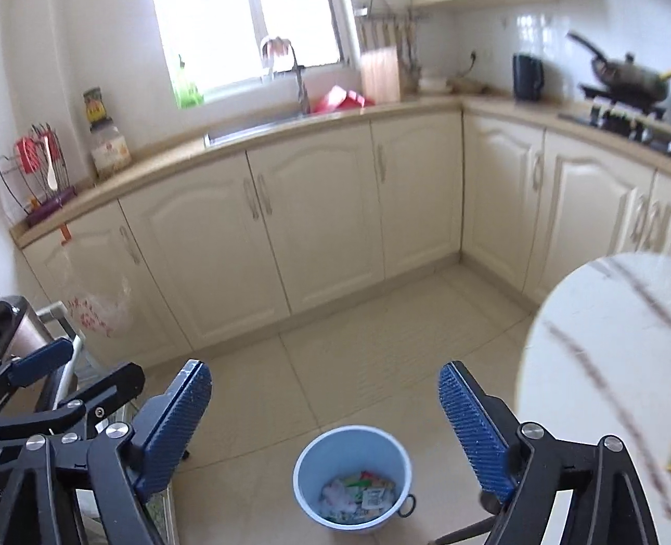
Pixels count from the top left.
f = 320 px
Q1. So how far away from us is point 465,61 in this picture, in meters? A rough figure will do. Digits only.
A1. 1.5

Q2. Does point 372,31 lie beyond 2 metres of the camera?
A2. No.

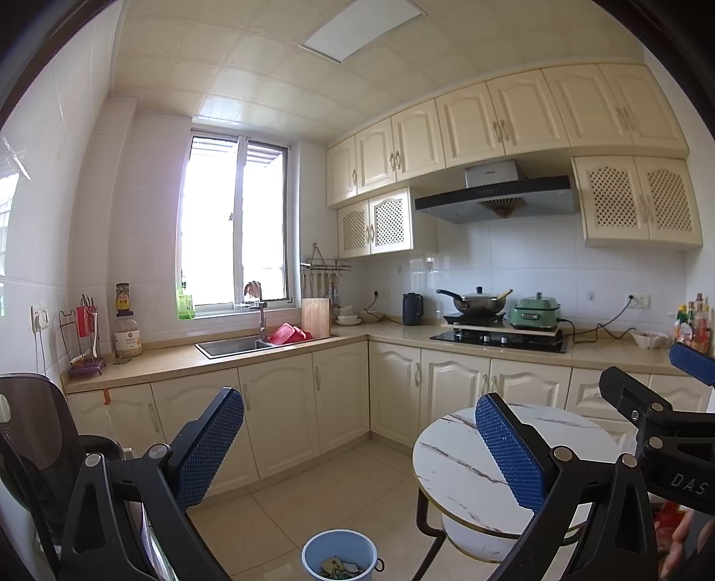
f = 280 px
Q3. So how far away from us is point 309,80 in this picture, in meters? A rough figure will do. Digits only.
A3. 1.4

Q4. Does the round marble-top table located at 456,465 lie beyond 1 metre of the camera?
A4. No.

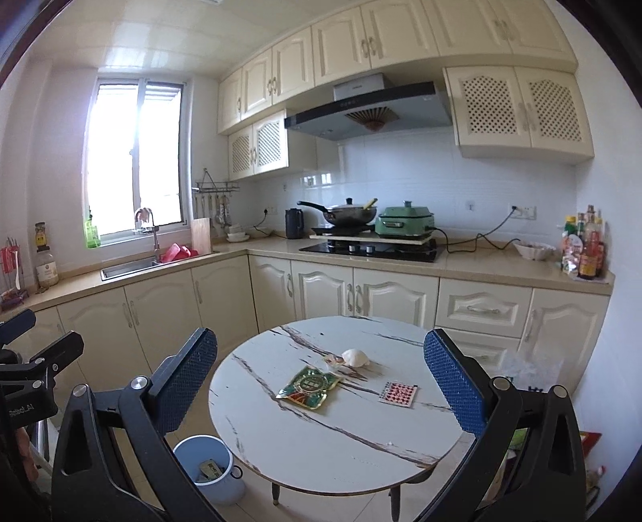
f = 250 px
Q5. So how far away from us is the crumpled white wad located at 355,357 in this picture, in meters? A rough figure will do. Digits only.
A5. 0.5

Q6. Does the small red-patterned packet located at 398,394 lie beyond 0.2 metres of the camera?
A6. Yes.

